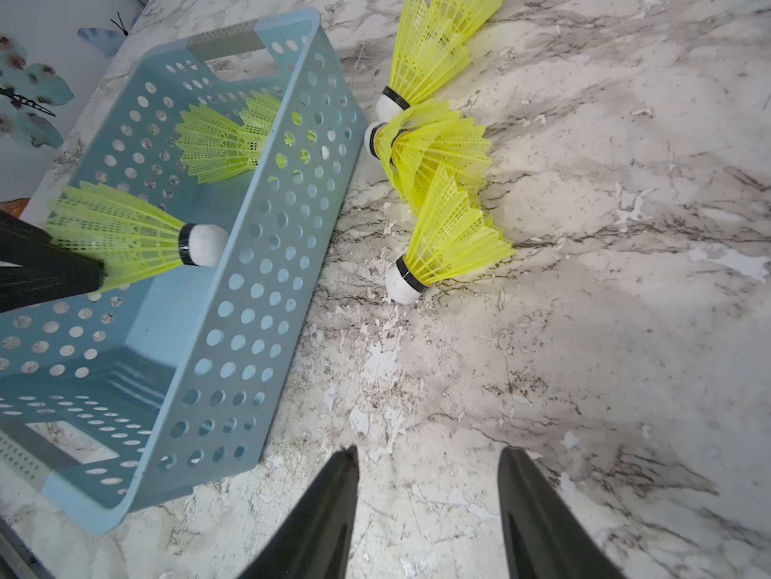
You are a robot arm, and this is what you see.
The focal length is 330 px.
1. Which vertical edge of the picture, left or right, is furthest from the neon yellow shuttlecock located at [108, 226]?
Right.
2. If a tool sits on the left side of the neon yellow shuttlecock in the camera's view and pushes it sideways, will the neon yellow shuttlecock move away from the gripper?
No.
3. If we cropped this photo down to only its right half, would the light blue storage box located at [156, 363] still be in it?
No.
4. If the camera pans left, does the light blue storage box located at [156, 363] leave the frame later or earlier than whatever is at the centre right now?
Later.
